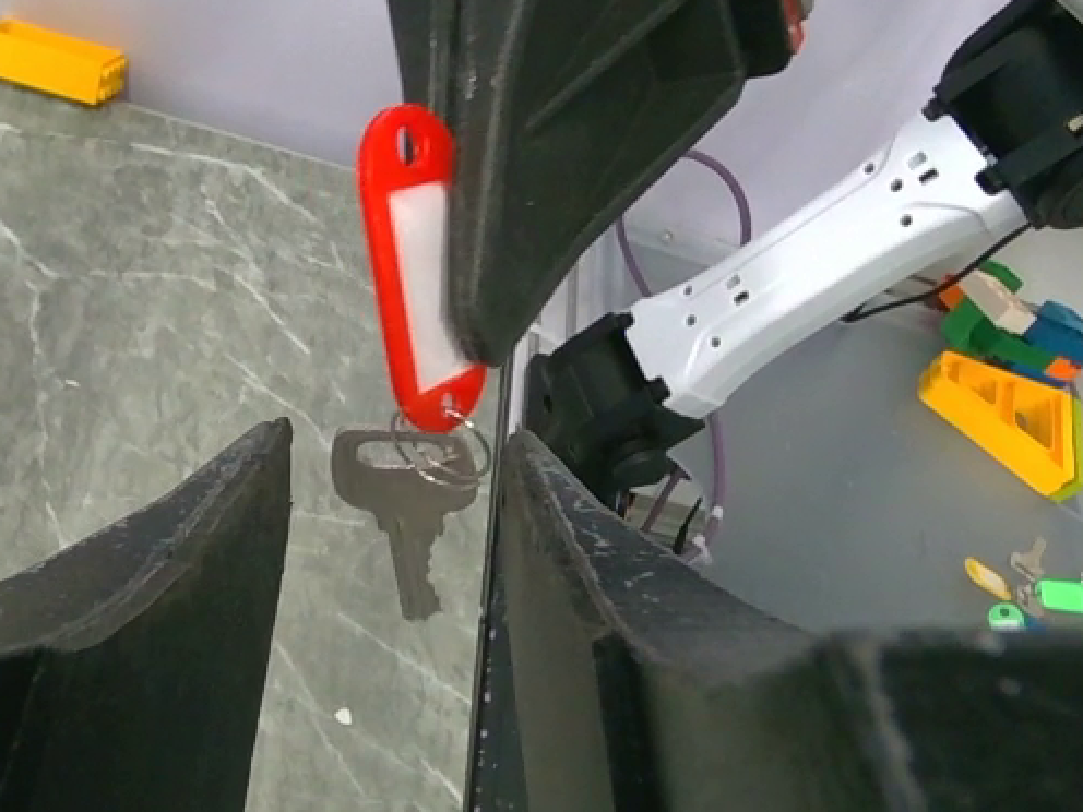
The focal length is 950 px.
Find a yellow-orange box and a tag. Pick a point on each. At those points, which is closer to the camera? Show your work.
Yellow-orange box: at (27, 55), depth ≈ 71.2 cm
Tag: at (405, 153), depth ≈ 14.0 cm
Depths: 14.0 < 71.2
Answer: tag
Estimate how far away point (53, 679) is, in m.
0.057
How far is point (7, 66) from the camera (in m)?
0.714
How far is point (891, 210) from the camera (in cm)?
44.5
